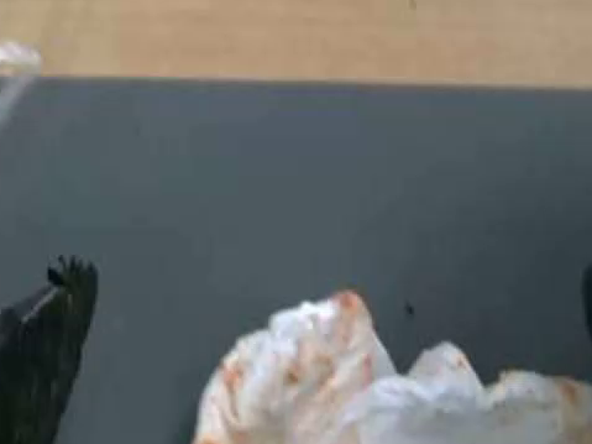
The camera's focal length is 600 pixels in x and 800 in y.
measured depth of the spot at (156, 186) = 17.7 centimeters.
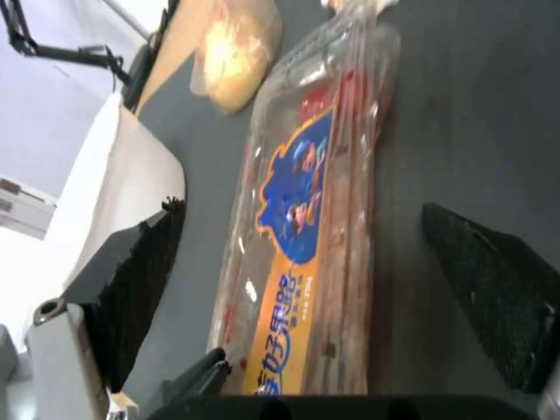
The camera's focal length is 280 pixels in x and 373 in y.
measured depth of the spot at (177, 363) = 23.4 centimeters.
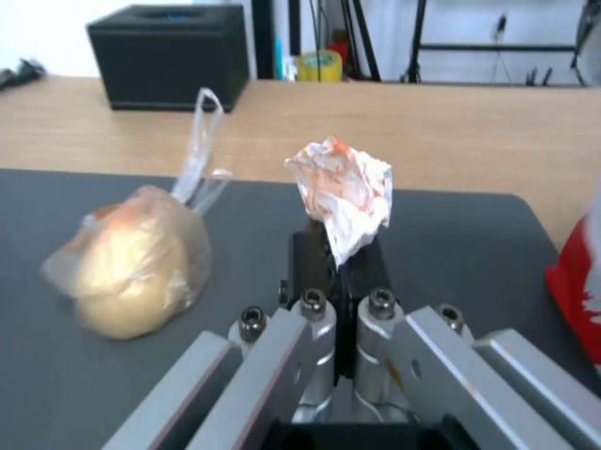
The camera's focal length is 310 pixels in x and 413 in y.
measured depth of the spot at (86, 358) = 19.7 centimeters.
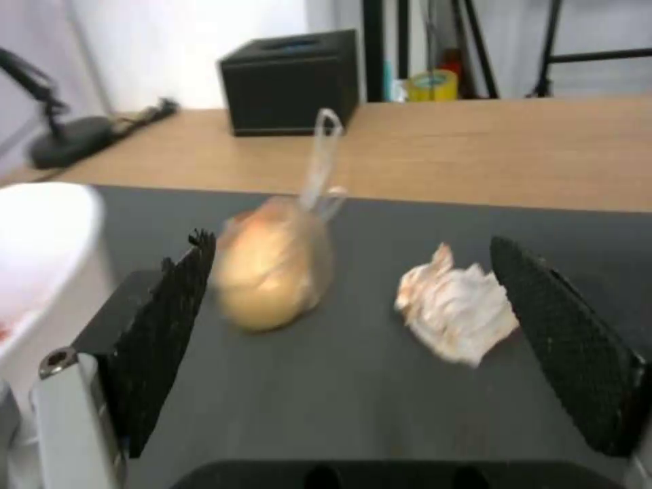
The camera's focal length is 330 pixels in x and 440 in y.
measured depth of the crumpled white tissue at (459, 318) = 21.5 centimeters.
